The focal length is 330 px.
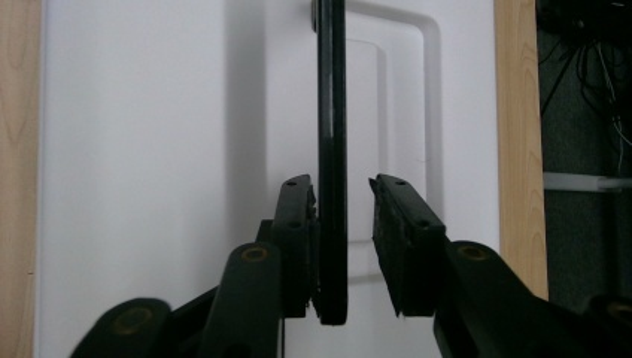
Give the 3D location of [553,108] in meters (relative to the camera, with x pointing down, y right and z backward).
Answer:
(-0.274, 0.926, -1.250)

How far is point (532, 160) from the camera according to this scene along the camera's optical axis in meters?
0.357

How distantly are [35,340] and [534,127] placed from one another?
0.479 meters

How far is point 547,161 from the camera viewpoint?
48.40 inches

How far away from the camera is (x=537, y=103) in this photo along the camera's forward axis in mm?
363

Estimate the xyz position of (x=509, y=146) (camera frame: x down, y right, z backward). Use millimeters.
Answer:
(-34, 208, -347)

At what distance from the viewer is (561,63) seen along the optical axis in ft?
4.181

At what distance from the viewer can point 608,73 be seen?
1336 millimetres

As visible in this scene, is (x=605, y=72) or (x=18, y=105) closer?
(x=18, y=105)

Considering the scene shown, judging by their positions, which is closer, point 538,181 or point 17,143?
point 17,143

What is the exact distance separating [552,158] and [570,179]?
105 mm

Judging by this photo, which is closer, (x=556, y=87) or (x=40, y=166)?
(x=40, y=166)

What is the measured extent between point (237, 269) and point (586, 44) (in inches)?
68.93

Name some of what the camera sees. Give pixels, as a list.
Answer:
- handle [333, 112]

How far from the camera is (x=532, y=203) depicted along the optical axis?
0.354 meters

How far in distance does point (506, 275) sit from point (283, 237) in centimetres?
4.8

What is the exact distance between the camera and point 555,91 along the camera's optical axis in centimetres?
125.5

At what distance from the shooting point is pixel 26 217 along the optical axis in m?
0.207
